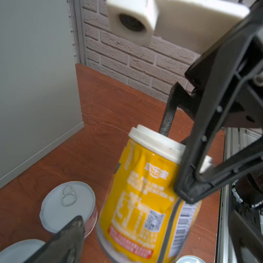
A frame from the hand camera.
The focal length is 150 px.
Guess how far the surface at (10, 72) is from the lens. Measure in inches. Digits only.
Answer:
10.2
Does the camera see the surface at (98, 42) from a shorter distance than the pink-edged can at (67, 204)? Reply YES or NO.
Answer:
NO
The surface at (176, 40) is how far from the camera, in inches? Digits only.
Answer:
4.7
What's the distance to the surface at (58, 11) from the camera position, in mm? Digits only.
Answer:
275
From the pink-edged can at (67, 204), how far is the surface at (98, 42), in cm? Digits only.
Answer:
64.3
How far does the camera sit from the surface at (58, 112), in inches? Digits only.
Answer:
14.2
